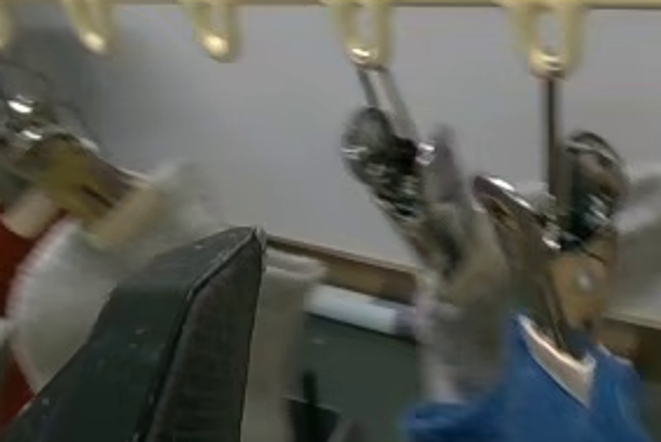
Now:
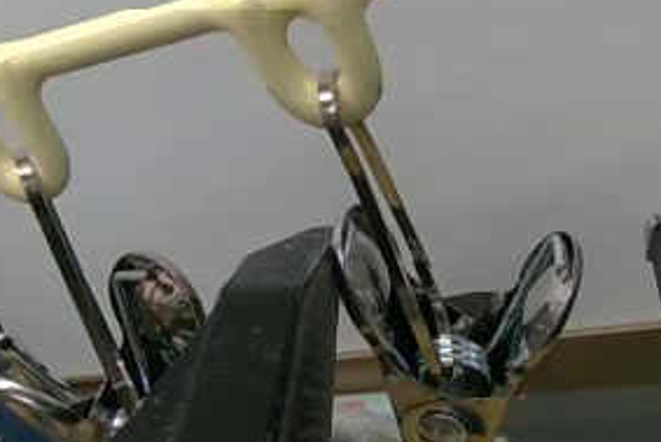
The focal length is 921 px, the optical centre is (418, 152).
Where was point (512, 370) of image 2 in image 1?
moved
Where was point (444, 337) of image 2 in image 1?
moved
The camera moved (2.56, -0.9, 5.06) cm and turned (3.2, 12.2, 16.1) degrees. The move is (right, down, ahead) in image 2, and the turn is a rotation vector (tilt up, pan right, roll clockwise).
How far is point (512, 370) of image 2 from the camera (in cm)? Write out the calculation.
Match in image 1: it moved, so can't triangulate
Depth by eye ≈ 11.9 cm
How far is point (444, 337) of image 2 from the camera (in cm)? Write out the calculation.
Match in image 1: it moved, so can't triangulate
Depth by eye ≈ 12.0 cm
